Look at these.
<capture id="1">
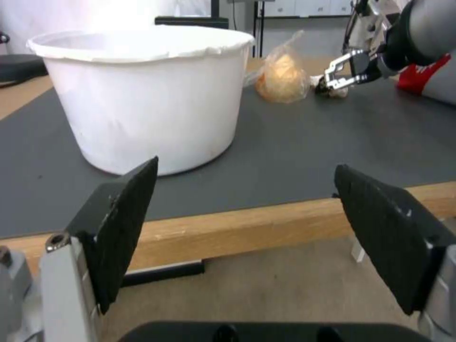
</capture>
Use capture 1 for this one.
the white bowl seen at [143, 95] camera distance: 18 cm
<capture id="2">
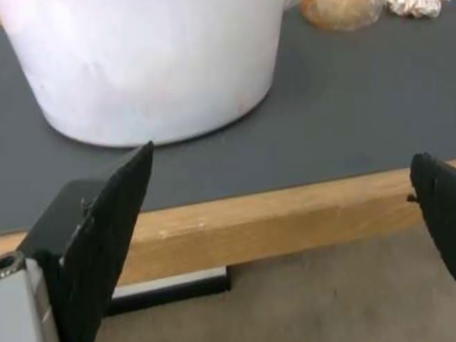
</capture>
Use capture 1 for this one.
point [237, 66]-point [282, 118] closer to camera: point [237, 66]
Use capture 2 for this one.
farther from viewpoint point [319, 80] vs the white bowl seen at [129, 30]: point [319, 80]
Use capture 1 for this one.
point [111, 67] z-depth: 17 cm
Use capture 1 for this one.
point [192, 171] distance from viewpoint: 24 cm
